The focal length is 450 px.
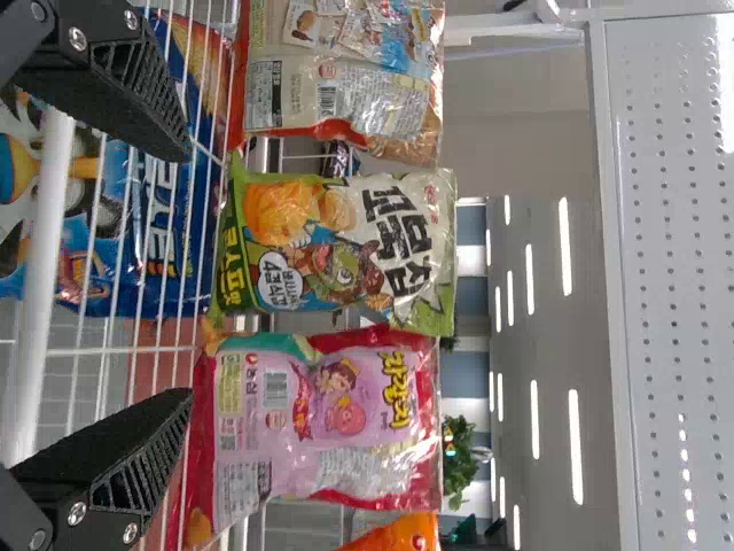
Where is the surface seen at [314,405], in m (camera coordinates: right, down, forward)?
(-0.044, 0.103, 0.348)

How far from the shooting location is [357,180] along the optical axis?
1.376 feet

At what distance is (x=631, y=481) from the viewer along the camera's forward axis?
14.68 inches

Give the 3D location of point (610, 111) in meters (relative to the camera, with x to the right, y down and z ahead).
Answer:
(0.231, -0.156, 0.435)

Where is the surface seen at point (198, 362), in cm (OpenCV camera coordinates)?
(-13.6, 7.0, 35.3)

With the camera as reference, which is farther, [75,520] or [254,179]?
[254,179]

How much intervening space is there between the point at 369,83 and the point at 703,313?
35.4 cm

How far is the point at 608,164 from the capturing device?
1.392 ft

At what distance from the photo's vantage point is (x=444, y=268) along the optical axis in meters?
0.418

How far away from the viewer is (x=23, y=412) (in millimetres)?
201

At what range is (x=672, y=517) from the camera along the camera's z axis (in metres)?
0.366

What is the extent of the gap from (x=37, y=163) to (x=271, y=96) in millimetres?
196

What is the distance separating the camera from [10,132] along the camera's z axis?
1.178ft

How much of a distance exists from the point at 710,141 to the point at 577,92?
4.156 feet

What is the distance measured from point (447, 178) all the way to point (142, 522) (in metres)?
0.383

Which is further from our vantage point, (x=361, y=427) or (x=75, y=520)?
(x=361, y=427)

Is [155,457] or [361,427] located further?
[361,427]

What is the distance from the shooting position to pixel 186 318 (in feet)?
1.398

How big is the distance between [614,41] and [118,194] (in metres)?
0.487

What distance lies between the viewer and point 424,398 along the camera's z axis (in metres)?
0.402

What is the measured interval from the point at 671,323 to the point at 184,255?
437 millimetres
